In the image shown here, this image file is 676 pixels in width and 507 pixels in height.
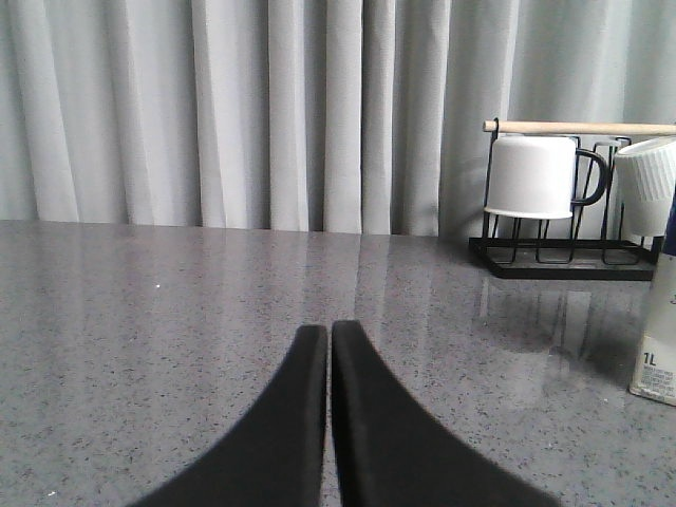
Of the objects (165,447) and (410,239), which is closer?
(165,447)

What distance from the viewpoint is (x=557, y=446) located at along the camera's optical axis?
31.7 cm

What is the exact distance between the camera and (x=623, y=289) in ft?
1.909

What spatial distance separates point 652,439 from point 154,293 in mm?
447

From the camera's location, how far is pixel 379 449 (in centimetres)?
6.8

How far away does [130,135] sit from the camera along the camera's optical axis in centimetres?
76.8

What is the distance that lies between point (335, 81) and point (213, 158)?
0.212 m

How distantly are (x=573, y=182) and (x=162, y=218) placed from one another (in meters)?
0.587

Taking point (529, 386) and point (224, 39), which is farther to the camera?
point (224, 39)

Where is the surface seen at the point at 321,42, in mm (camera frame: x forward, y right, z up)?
(746, -24, 269)

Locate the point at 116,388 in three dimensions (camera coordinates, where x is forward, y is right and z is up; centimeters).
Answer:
(37.0, -15.7, -11.2)

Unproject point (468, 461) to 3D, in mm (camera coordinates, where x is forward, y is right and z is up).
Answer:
(66, 16, -29)

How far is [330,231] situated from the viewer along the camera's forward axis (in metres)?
0.797

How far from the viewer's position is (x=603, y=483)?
0.287 m

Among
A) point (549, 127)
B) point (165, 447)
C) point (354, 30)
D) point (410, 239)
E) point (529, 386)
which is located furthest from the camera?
point (410, 239)

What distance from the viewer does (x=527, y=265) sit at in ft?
2.108

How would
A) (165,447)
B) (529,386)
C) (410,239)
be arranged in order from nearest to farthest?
(165,447)
(529,386)
(410,239)

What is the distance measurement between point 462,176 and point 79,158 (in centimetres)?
58.4

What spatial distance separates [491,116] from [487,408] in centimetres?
49.7

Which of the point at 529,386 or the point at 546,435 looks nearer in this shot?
the point at 546,435

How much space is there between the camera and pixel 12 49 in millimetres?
754

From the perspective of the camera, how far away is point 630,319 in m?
0.504

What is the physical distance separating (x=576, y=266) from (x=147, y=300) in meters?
0.497
